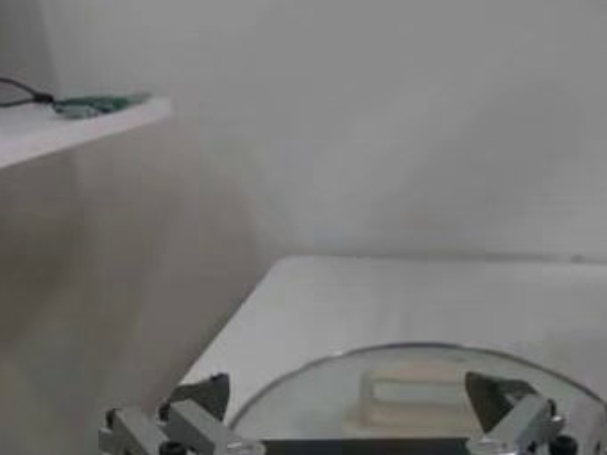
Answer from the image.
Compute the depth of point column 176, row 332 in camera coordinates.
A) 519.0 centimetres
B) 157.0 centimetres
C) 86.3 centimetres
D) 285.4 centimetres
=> C) 86.3 centimetres
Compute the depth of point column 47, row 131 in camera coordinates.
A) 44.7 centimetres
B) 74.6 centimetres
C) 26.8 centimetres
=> A) 44.7 centimetres
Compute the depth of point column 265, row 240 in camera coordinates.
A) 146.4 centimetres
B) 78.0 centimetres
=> B) 78.0 centimetres
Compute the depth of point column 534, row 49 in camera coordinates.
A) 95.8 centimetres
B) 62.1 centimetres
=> B) 62.1 centimetres
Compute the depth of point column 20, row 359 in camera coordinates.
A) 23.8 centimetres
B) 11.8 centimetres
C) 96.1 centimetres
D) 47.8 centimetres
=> C) 96.1 centimetres
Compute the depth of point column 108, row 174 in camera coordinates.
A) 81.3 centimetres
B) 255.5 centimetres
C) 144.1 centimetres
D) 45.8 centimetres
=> A) 81.3 centimetres
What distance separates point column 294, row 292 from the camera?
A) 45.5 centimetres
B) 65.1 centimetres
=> B) 65.1 centimetres
